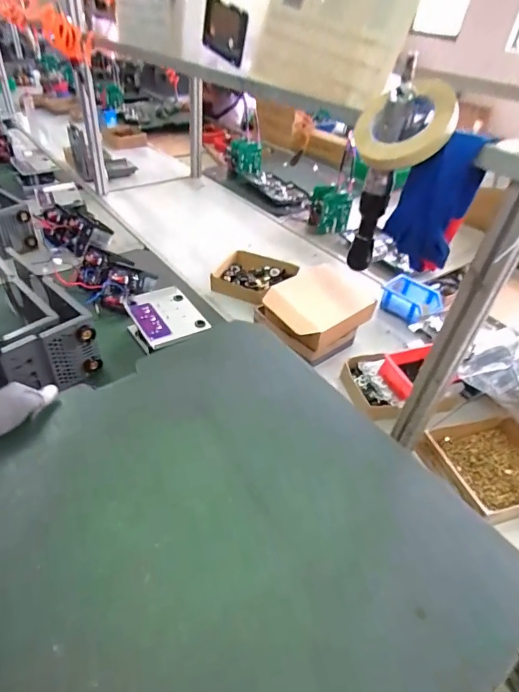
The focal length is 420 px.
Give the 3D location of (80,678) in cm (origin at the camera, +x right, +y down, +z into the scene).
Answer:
(-17.1, 31.5, 38.9)

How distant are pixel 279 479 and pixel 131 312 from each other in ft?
1.899

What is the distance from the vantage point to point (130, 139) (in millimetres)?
2264

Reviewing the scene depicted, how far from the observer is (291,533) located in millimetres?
576

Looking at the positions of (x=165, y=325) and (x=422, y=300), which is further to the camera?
(x=422, y=300)

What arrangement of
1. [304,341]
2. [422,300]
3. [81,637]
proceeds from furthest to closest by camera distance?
[422,300], [304,341], [81,637]

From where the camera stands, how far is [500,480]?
797 mm

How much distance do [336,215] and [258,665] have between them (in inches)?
54.27

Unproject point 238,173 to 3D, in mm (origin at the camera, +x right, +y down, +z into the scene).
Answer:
(-102, -782, 1885)

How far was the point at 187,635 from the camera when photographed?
1.456ft

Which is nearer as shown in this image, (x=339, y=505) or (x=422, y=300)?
(x=339, y=505)

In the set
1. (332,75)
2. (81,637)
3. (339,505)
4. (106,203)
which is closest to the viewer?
(81,637)

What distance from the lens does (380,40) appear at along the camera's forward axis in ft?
1.894

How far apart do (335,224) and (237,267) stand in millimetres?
468

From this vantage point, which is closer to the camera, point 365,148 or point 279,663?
point 279,663

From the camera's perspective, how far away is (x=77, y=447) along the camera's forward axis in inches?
22.42

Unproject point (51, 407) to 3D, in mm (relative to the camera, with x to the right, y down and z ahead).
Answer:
(-301, 89, 585)

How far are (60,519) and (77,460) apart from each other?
0.270 feet

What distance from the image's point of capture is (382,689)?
438 mm

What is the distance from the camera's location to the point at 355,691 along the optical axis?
1.430 feet

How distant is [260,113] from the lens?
1983mm

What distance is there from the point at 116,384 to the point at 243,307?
1.869ft

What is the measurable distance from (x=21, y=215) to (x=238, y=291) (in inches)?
28.26
